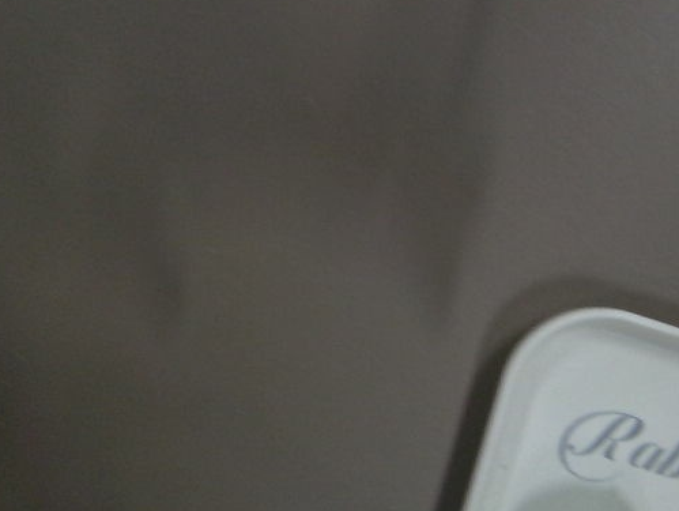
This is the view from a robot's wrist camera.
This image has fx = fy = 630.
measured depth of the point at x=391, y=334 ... 10 inches.
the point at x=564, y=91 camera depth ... 9 inches.
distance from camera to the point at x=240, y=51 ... 9 inches.
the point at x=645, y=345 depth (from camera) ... 9 inches.
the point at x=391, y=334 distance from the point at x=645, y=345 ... 4 inches.
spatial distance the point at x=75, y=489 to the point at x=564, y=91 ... 10 inches.
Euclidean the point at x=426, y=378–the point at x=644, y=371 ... 3 inches.
